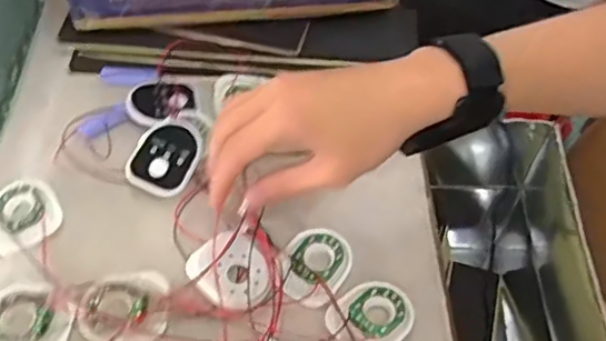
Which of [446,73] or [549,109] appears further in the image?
[549,109]

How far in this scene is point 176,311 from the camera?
1.434ft

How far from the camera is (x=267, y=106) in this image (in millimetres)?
381

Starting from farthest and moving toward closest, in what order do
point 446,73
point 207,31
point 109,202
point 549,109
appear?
point 207,31
point 109,202
point 549,109
point 446,73

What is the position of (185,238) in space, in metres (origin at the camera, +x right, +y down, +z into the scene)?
(-0.085, 0.049, 0.476)

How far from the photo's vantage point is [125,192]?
495 mm

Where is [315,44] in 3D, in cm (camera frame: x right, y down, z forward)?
(1.1, -11.2, 56.6)

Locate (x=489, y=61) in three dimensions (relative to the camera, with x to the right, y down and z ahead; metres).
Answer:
(0.115, -0.067, 0.387)

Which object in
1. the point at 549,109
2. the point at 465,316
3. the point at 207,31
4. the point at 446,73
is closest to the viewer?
the point at 446,73

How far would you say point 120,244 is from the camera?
469mm

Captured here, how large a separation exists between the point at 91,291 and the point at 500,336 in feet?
3.055

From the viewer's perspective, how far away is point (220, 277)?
1.477ft

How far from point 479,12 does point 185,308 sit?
72.4 cm

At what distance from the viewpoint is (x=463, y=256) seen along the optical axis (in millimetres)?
1306

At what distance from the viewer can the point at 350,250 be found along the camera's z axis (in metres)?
0.465

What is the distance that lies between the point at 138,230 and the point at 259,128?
14.9 cm

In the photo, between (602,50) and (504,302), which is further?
(504,302)

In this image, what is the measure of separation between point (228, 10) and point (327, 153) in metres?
0.210

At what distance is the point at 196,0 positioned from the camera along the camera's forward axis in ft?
1.735

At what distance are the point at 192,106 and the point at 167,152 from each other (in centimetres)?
6.8

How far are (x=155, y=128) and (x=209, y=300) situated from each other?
0.146m

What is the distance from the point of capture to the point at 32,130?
20.80 inches

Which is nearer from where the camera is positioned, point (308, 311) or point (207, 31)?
point (308, 311)
